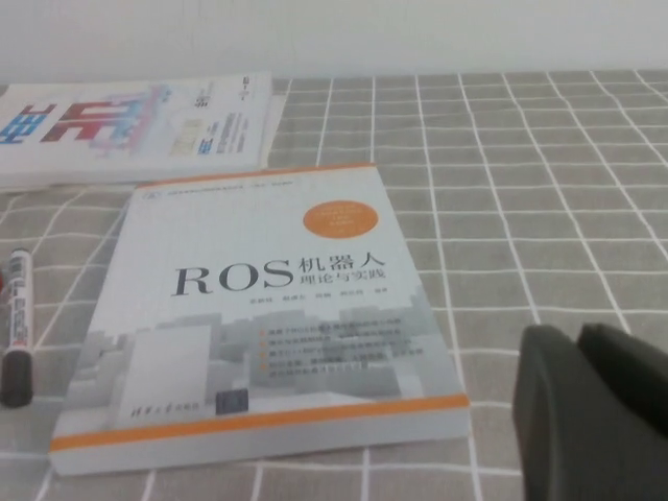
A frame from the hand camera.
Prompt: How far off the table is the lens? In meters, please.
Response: About 0.240 metres

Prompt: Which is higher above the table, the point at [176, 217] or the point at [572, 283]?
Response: The point at [176, 217]

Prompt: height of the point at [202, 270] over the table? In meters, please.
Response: About 0.021 metres

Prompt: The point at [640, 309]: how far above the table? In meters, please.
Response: About 0.000 metres

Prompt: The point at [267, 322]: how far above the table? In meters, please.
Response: About 0.022 metres

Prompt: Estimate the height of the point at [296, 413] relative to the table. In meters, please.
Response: About 0.022 metres

